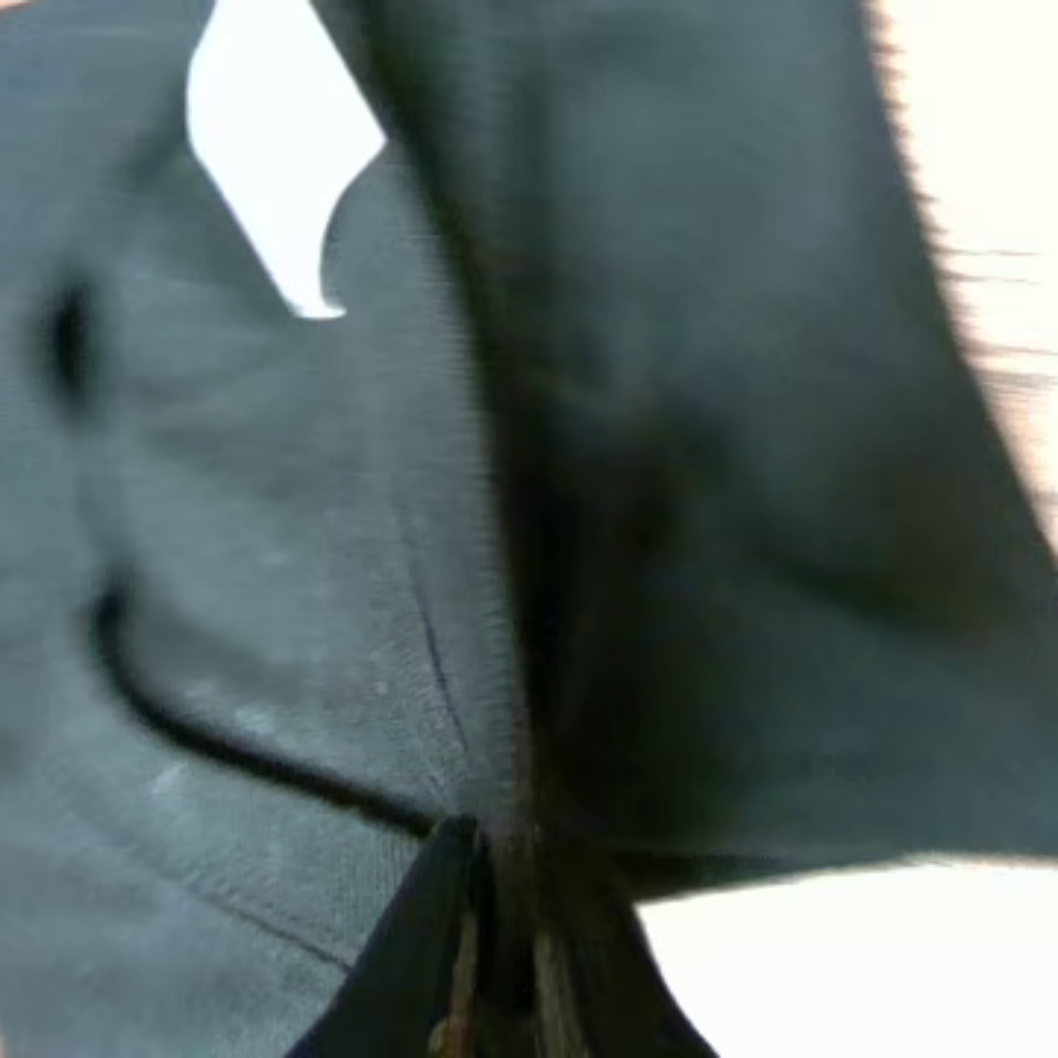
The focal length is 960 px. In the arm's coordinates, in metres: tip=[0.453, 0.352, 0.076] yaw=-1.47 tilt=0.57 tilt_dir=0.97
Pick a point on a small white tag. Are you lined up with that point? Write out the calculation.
Small white tag: pixel (286, 133)
Spot straight below the gripper: (701, 700)
Offset right in the picture: about -0.089 m
Offset up in the picture: about 0.108 m
Picture right, in the arm's axes = (cos(yaw), sin(yaw)) = (cos(-1.47), sin(-1.47)) = (0.101, -0.995)
Picture up, in the arm's axes = (-sin(yaw), cos(yaw)) = (0.995, 0.101)
Move = offset right * picture right + offset up * picture up = -0.089 * (0.101, -0.995) + 0.108 * (0.995, 0.101) = (0.098, 0.099) m
Goal = tip + move = (0.453, 0.352) + (0.098, 0.099) = (0.551, 0.451) m
Length of the move = sqrt(0.098^2 + 0.099^2) = 0.139 m
Lined up (within 0.02 m)? 0.139 >= 0.02, so no
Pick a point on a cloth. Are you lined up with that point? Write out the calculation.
Cloth: pixel (542, 553)
Spot straight below the gripper: (701, 700)
Offset right in the picture: about -0.031 m
Offset up in the picture: about 0.024 m
Picture right, in the arm's axes = (cos(yaw), sin(yaw)) = (cos(-1.47), sin(-1.47)) = (0.101, -0.995)
Picture up, in the arm's axes = (-sin(yaw), cos(yaw)) = (0.995, 0.101)
Move = offset right * picture right + offset up * picture up = -0.031 * (0.101, -0.995) + 0.024 * (0.995, 0.101) = (0.021, 0.033) m
Goal = tip + move = (0.453, 0.352) + (0.021, 0.033) = (0.474, 0.385) m
Length of the move = sqrt(0.021^2 + 0.033^2) = 0.039 m
Lined up (within 0.02 m)? 0.039 >= 0.02, so no
